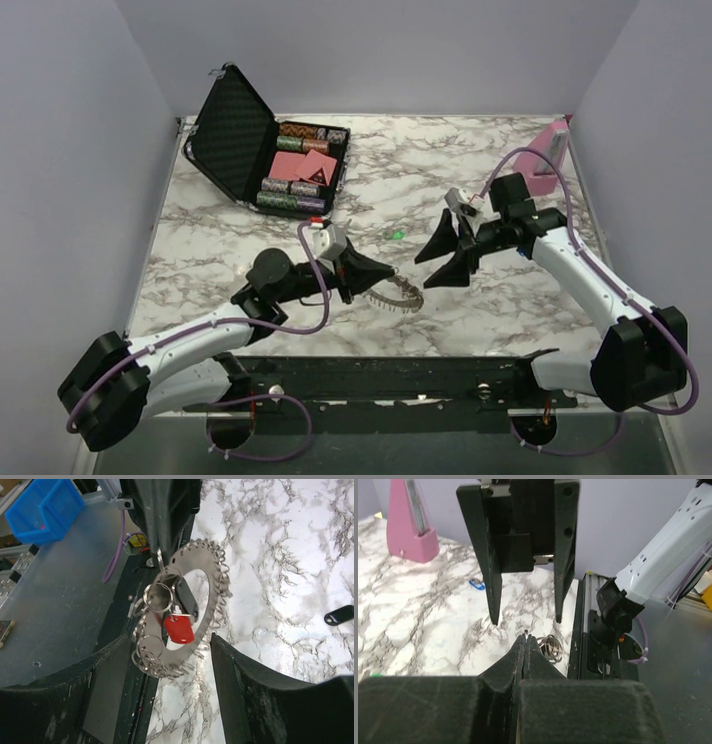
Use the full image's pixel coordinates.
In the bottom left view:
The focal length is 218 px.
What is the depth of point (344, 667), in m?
0.288
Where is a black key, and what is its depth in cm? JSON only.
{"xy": [338, 615], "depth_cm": 32.2}
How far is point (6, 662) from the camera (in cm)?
49.2
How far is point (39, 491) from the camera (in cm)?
76.7
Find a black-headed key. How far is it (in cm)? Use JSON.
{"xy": [186, 602], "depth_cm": 16.8}
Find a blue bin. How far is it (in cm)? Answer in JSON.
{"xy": [44, 510], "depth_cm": 63.6}
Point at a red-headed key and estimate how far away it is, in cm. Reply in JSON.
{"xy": [178, 628], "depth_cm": 16.1}
